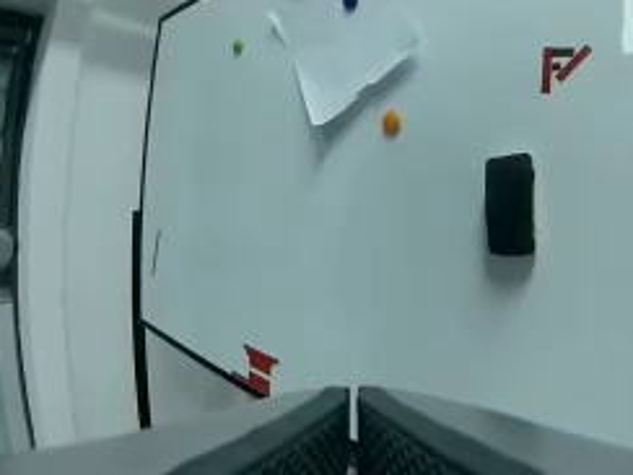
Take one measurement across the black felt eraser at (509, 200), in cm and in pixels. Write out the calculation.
True span ≈ 11.1 cm
Opposite edges: (508, 157), (511, 255)
Apparent span = sqrt((511 - 508)^2 + (255 - 157)^2) = 98 px
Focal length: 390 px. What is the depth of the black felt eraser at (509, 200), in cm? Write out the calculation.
Depth = focal length * true span / apparent span = 390 * 11.1 / 98 = 44.2 cm
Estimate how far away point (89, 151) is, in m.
1.089
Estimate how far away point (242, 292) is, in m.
0.744
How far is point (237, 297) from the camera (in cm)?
75.5
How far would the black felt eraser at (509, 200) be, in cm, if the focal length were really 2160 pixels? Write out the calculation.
Depth = focal length * true span / apparent span = 2160 * 11.1 / 98 = 244.7 cm
